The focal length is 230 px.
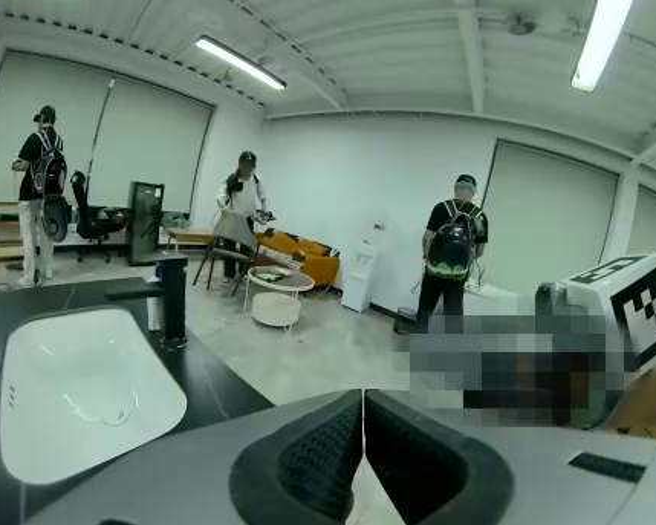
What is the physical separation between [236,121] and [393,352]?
4900mm

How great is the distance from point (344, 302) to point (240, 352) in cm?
174.5

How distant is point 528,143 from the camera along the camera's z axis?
2.085 metres

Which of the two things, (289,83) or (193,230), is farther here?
(193,230)

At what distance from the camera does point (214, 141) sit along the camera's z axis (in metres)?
4.020

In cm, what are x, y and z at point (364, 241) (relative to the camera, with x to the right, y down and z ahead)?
(49.4, -29.7, 311.1)

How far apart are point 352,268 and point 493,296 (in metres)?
1.769

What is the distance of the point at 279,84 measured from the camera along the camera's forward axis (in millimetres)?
2759

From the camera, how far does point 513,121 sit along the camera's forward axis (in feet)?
6.699

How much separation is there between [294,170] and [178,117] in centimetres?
231.5

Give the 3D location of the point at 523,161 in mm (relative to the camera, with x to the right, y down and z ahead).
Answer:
(2388, -1331, 2174)

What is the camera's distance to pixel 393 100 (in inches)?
116.60

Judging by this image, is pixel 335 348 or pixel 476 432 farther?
pixel 335 348

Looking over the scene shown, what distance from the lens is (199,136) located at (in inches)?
151.50

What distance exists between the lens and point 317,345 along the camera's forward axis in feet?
6.609

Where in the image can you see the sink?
[87, 388]

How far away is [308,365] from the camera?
5.602ft

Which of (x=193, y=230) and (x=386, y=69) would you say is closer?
(x=386, y=69)
